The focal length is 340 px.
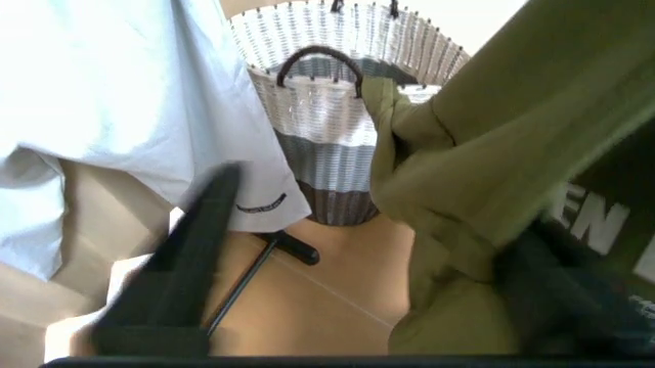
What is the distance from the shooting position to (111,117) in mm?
337

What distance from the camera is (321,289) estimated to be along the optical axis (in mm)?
808

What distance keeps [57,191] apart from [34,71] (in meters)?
0.30

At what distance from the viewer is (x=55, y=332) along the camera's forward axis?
732mm

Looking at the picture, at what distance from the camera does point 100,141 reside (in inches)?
13.84

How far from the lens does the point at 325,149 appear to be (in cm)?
67.2

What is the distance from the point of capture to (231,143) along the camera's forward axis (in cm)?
46.0

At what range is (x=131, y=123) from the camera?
1.140ft

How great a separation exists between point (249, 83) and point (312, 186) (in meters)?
0.40

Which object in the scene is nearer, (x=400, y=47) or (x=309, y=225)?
(x=400, y=47)

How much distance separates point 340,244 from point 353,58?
0.48 meters

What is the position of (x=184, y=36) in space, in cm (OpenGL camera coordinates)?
(-13.6, 14.0, -32.5)

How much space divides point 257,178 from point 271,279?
0.39 metres

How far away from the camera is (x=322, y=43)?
841 mm

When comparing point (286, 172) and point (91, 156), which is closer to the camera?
point (91, 156)

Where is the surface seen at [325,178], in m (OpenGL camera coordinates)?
(0.000, 0.006, -0.747)

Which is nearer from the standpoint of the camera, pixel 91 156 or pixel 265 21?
pixel 91 156

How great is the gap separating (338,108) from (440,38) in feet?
0.86

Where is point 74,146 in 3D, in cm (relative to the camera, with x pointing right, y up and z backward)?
(-26.3, 3.6, -34.9)

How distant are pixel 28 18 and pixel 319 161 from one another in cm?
49.5

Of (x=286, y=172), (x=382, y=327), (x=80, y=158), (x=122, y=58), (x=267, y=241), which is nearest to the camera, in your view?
(x=122, y=58)

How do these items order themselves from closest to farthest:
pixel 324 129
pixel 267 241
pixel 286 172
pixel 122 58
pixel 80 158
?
1. pixel 122 58
2. pixel 80 158
3. pixel 286 172
4. pixel 324 129
5. pixel 267 241

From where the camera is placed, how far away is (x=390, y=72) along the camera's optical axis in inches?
32.49
